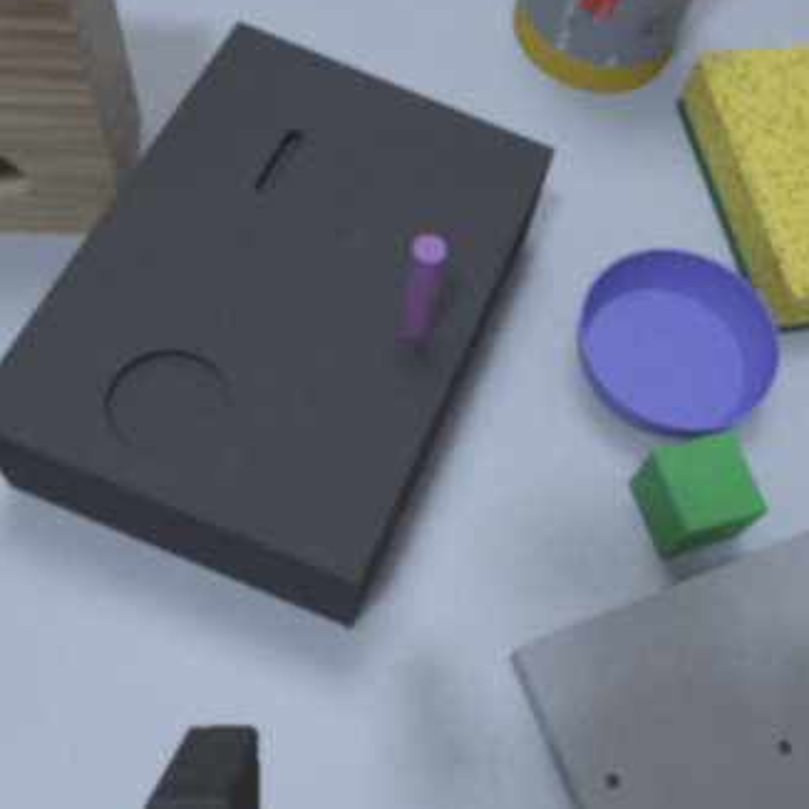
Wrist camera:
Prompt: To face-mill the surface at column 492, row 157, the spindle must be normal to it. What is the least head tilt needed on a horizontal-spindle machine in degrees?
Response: 90

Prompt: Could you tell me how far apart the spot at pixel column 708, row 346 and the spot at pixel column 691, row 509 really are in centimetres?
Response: 8.2

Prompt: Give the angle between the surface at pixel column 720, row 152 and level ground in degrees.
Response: 90

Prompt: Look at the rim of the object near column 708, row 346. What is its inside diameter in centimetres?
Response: 6.9

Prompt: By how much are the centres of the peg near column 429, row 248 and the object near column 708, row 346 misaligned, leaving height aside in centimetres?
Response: 9.6

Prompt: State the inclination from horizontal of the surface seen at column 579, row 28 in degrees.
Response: 90

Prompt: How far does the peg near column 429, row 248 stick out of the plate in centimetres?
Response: 4.0

